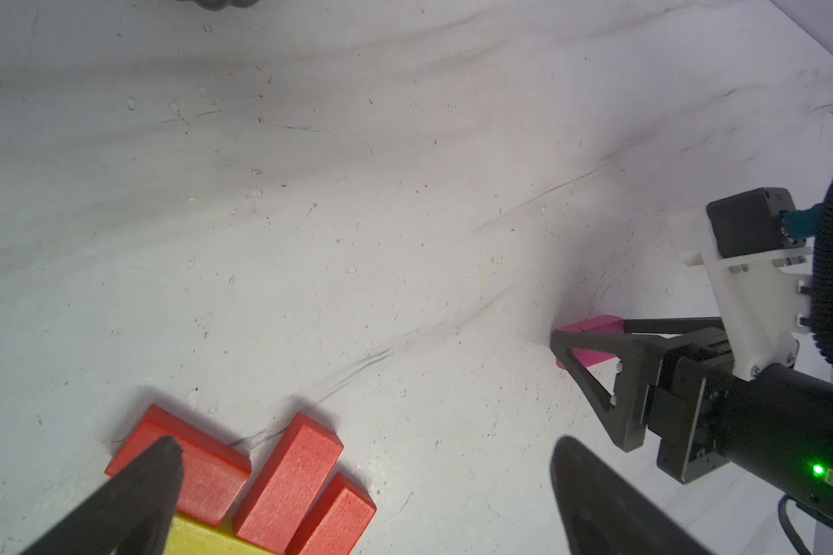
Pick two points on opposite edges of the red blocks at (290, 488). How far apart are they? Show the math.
Actual size ≈ 3.3 cm
Edges: (262, 471), (313, 502)
Size in pixels = √((313 - 262)² + (502 - 471)²) = 60 px
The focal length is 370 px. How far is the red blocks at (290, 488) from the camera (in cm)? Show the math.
Distance from the camera = focal length · actual size / size in pixels = 370 · 3.3 / 60 = 20.4 cm
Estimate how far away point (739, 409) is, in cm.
19.5
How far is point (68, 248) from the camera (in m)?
0.173
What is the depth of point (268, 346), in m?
0.208
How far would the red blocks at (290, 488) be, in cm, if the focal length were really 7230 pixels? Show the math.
Distance from the camera = focal length · actual size / size in pixels = 7230 · 3.3 / 60 = 397.6 cm
